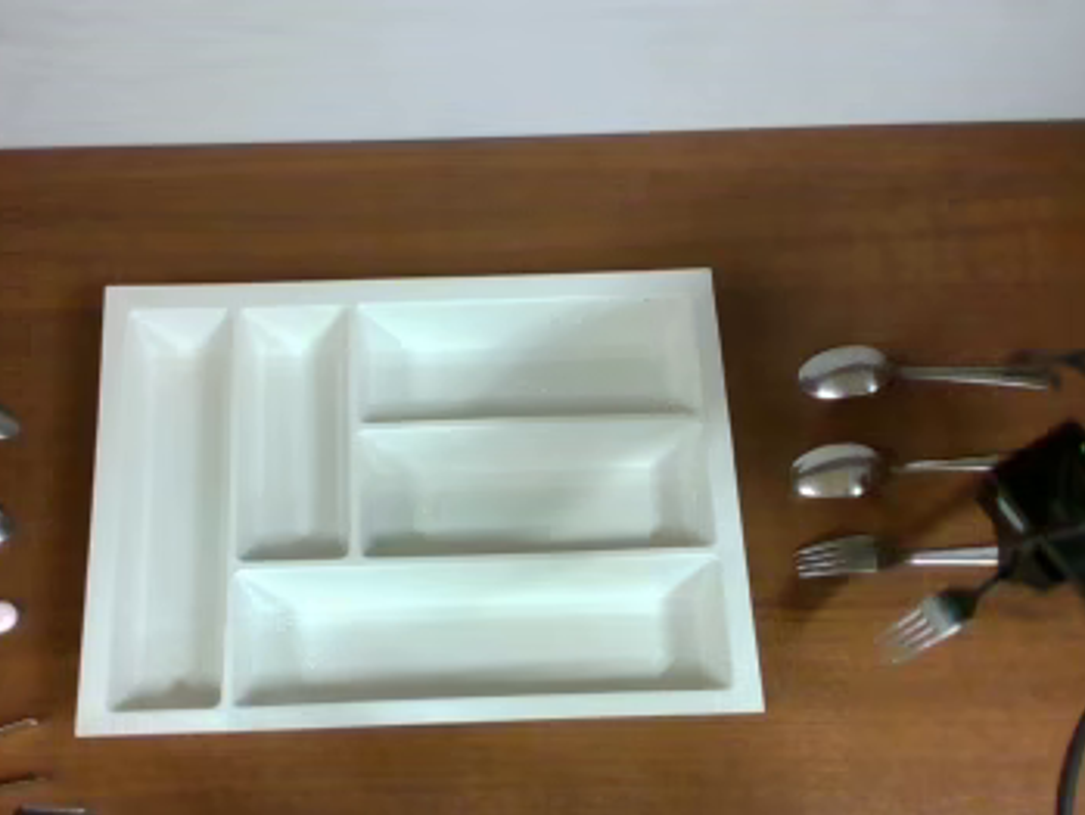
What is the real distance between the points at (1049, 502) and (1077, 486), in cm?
3.2
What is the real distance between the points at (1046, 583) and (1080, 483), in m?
0.078
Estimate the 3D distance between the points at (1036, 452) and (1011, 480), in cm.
2.5
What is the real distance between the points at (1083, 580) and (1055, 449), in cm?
7.9
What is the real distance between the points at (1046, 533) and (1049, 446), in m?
0.055
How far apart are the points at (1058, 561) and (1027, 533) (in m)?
0.023
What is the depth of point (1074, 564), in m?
0.794
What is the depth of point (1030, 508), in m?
0.804
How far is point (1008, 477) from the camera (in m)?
0.810
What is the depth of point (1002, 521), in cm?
81.9
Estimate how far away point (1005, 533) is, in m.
0.822
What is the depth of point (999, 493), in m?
0.811
